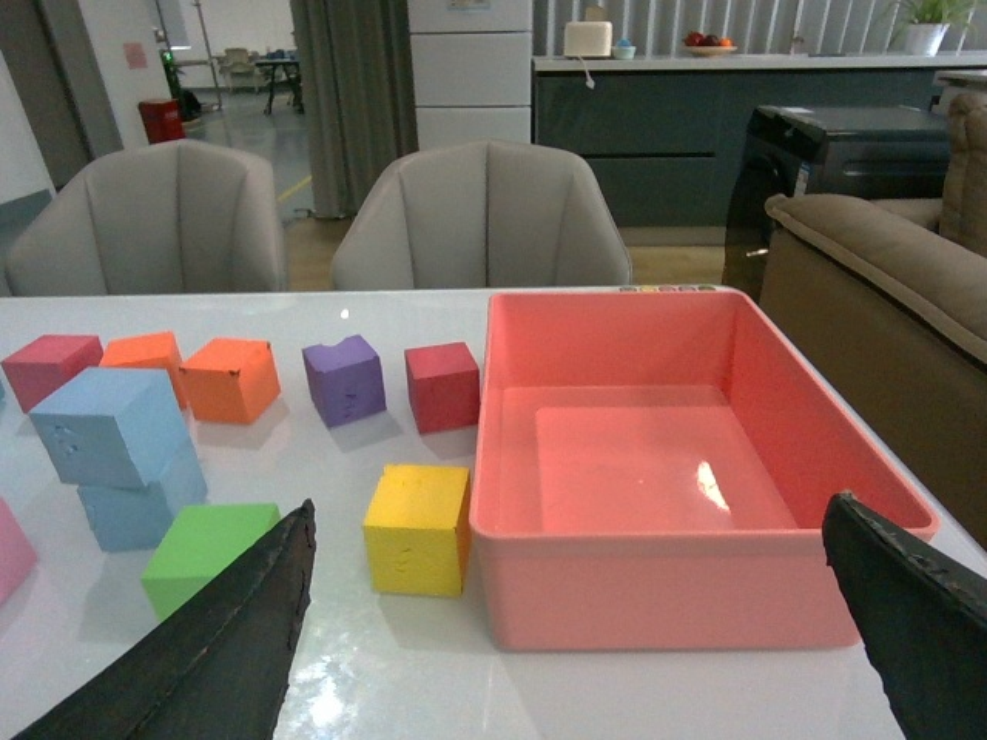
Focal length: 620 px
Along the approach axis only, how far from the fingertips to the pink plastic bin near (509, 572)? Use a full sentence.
The approach depth from the fingertips to the pink plastic bin near (509, 572) is about 15.8 cm.
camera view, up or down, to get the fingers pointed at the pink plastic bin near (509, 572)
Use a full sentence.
For the jaws to point directly at the pink plastic bin near (509, 572), the camera frame direction is down.
